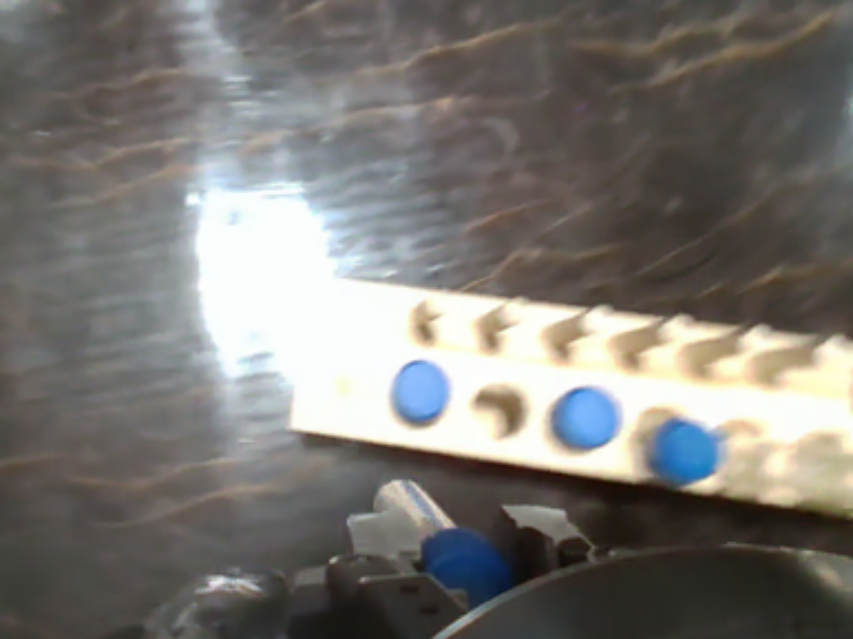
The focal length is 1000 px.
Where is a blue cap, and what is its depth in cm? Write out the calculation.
Pixel: (584, 412)
Edges: (562, 441), (609, 394)
Apparent span = √((609 - 562)² + (441 - 394)²) = 66 px
Actual span ≈ 2.2 cm
Depth = focal length × actual span / apparent span = 1000 × 2.2 / 66 = 33.3 cm
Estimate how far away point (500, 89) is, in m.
0.455
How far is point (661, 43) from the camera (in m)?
0.455
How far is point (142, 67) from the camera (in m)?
0.460
